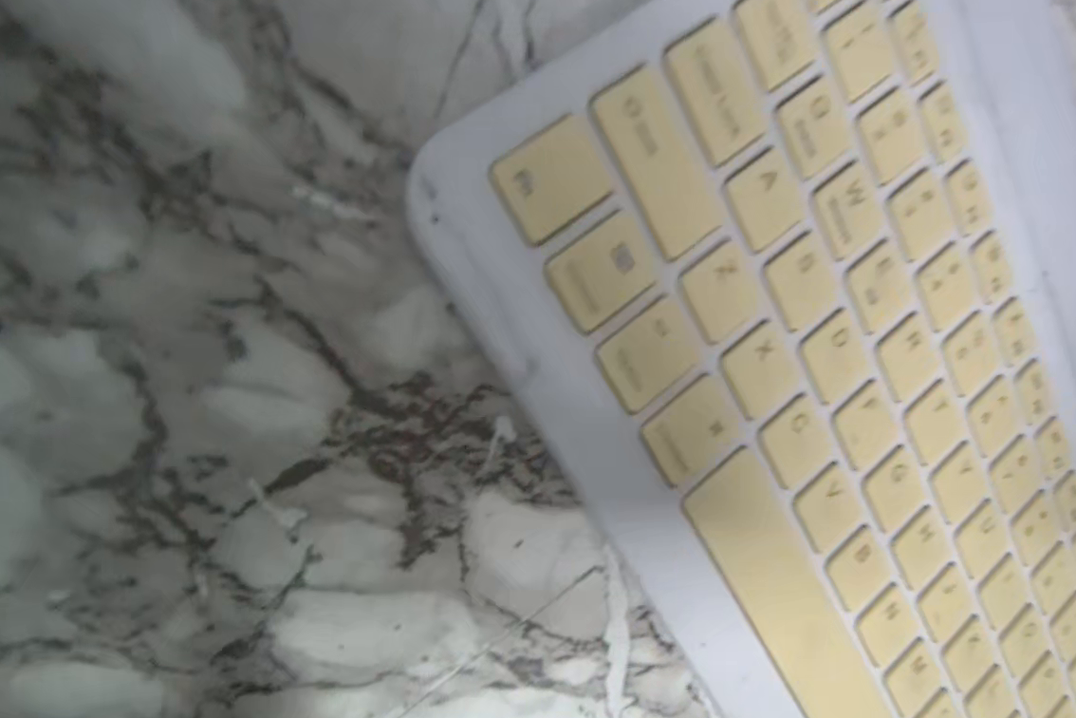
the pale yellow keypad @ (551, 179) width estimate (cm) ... 1.9
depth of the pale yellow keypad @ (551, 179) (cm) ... 11.2
